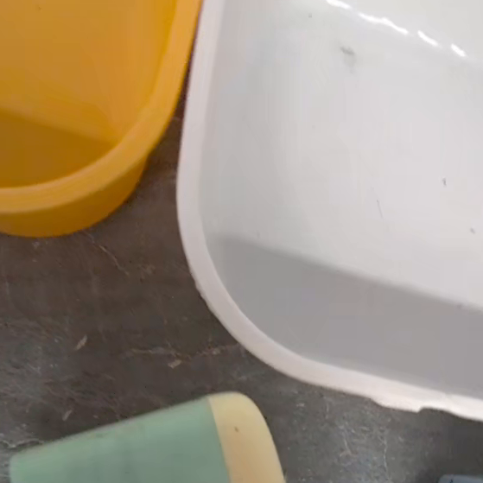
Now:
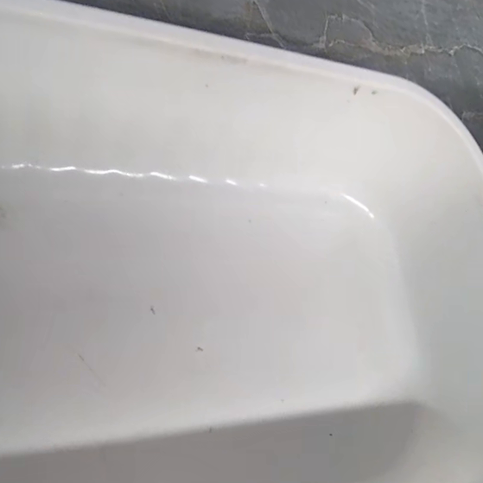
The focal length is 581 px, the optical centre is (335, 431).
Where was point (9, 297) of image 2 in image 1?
[339, 131]
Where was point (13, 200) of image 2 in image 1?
[366, 52]
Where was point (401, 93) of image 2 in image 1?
out of view
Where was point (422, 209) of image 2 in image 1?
out of view
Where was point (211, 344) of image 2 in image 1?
out of view
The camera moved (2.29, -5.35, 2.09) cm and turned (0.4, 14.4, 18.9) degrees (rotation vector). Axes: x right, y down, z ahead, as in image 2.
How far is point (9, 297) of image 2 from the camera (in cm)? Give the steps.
In image 1: (339, 131)
Lens distortion: small, but non-square pixels can throw off triangulation
Depth ≈ 20.4 cm
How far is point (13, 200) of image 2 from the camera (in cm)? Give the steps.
In image 1: (366, 52)
Lens distortion: small, but non-square pixels can throw off triangulation
Depth ≈ 20.8 cm
